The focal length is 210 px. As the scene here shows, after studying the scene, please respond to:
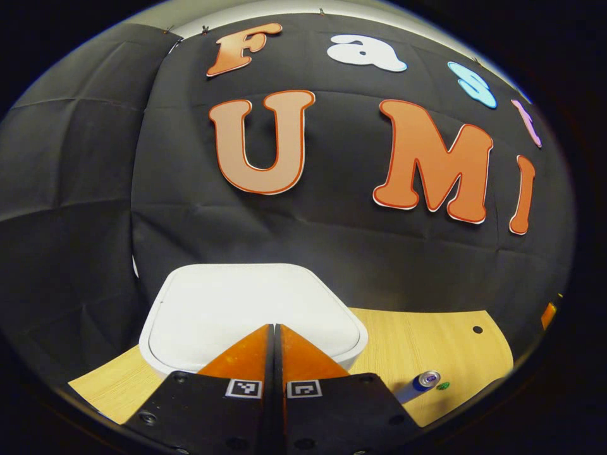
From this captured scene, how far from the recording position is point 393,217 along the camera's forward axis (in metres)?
0.243

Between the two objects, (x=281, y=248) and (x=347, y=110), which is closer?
(x=347, y=110)

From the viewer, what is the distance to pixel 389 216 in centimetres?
24.4

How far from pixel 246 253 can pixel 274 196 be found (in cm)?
10.9

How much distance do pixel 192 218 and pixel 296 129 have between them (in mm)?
223

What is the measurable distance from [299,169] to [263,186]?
57 mm

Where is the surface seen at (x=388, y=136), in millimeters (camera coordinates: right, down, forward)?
(111, -128, 216)

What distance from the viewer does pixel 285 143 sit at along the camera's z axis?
241 mm

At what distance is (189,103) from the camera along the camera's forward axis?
0.232 m

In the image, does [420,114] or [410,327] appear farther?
[410,327]

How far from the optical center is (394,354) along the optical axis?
0.619ft

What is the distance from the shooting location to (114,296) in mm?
232

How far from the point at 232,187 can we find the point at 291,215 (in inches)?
3.82

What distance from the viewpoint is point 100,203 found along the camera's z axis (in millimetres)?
200

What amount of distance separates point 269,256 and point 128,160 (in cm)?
31.4

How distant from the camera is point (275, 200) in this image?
0.268 meters

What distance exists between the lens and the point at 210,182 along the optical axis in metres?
0.274

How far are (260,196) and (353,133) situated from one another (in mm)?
157

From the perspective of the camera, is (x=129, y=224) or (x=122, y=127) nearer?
(x=122, y=127)

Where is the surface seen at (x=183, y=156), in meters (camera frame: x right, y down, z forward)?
(-0.185, -0.132, 0.262)

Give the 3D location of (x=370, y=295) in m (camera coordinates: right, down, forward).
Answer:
(0.107, 0.116, 0.284)
